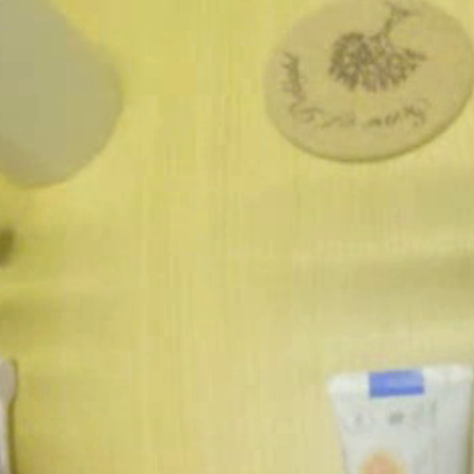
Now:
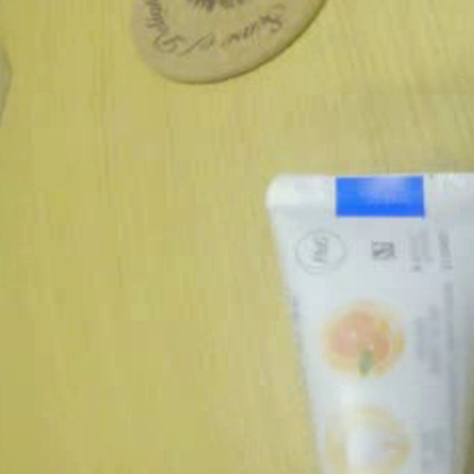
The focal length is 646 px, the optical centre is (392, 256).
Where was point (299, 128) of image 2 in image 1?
[428, 221]
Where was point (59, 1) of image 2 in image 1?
[183, 37]
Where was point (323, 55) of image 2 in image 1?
[459, 153]
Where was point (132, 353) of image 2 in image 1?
[231, 404]
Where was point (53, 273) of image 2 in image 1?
[153, 312]
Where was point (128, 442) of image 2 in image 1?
out of view
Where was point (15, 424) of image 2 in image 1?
[84, 451]
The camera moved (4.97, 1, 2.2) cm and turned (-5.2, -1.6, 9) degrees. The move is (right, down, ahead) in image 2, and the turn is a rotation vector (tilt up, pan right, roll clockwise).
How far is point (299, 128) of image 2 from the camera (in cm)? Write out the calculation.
Match in image 1: (428, 221)
Lens distortion: too large to triangulate
Depth ≈ 22.2 cm
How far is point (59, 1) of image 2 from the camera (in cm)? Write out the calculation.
Match in image 1: (183, 37)
Lens distortion: too large to triangulate
Depth ≈ 27.8 cm
